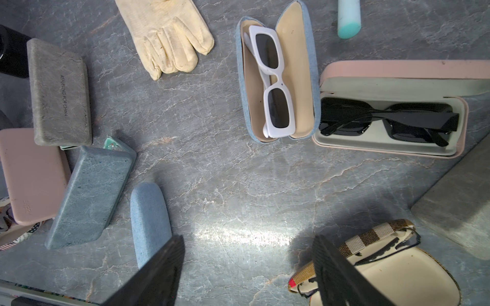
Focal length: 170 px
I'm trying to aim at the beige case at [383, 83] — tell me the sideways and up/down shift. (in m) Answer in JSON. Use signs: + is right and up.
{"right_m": 0.136, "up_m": 0.066}

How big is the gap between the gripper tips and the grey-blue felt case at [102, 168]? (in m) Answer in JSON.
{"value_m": 0.277}

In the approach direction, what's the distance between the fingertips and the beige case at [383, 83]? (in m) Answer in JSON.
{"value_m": 0.119}

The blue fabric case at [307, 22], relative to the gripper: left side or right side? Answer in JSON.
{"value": "right"}

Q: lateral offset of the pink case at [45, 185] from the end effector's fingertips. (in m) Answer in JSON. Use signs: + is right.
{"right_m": -0.358}

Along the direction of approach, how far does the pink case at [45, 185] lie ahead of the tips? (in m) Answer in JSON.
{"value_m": 0.180}

